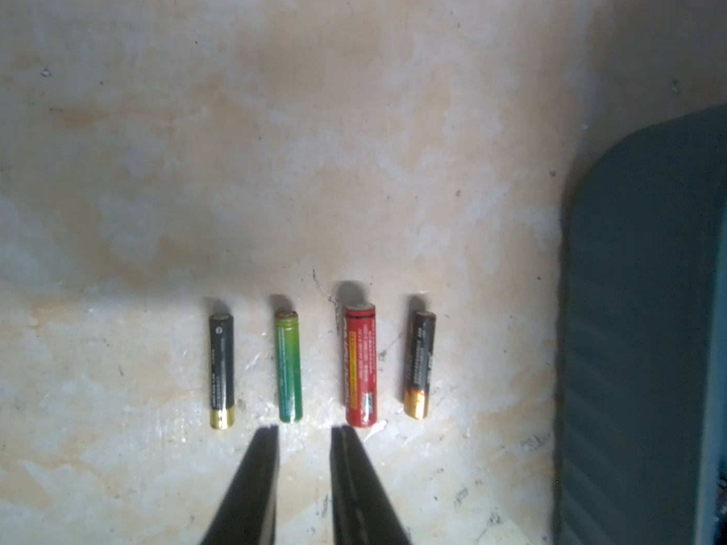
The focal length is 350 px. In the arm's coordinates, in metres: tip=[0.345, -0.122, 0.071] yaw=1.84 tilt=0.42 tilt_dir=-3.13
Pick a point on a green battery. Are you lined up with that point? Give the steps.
Green battery: at (289, 367)
Going straight down, the gripper lands at: (301, 368)
Gap right in the picture ≈ -0.005 m
Gap up in the picture ≈ 0.001 m
Picture right, in the arm's axes = (cos(yaw), sin(yaw)) = (cos(1.84), sin(1.84)) = (-0.266, 0.964)
Picture up, in the arm's axes = (-sin(yaw), cos(yaw)) = (-0.964, -0.266)
Move = gap right × picture right + gap up × picture up = -0.005 × (-0.266, 0.964) + 0.001 × (-0.964, -0.266) = (0.000, -0.005) m
Goal = tip + move = (0.345, -0.122) + (0.000, -0.005) = (0.345, -0.127) m
Distance to move = √(0.000² + (-0.005)²) = 0.005 m
Lined up (within 0.02 m)? 0.005 < 0.02, so yes
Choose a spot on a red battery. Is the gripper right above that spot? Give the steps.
Red battery: at (360, 364)
Going straight down, the gripper lands at: (301, 368)
Gap right in the picture ≈ 0.024 m
Gap up in the picture ≈ 0.003 m
Picture right, in the arm's axes = (cos(yaw), sin(yaw)) = (cos(1.84), sin(1.84)) = (-0.266, 0.964)
Picture up, in the arm's axes = (-sin(yaw), cos(yaw)) = (-0.964, -0.266)
Move = gap right × picture right + gap up × picture up = 0.024 × (-0.266, 0.964) + 0.003 × (-0.964, -0.266) = (-0.009, 0.022) m
Goal = tip + move = (0.345, -0.122) + (-0.009, 0.022) = (0.336, -0.100) m
Distance to move = √((-0.009)² + 0.022²) = 0.024 m
Lined up (within 0.02 m)? 0.024 ≥ 0.02, so no
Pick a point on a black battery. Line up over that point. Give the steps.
Black battery: at (221, 369)
Going straight down, the gripper lands at: (301, 368)
Gap right in the picture ≈ -0.032 m
Gap up in the picture ≈ 0.001 m
Picture right, in the arm's axes = (cos(yaw), sin(yaw)) = (cos(1.84), sin(1.84)) = (-0.266, 0.964)
Picture up, in the arm's axes = (-sin(yaw), cos(yaw)) = (-0.964, -0.266)
Move = gap right × picture right + gap up × picture up = -0.032 × (-0.266, 0.964) + 0.001 × (-0.964, -0.266) = (0.008, -0.031) m
Goal = tip + move = (0.345, -0.122) + (0.008, -0.031) = (0.353, -0.153) m
Distance to move = √(0.008² + (-0.031)²) = 0.032 m
Lined up to begin with (within 0.02 m)? 0.032 ≥ 0.02, so no
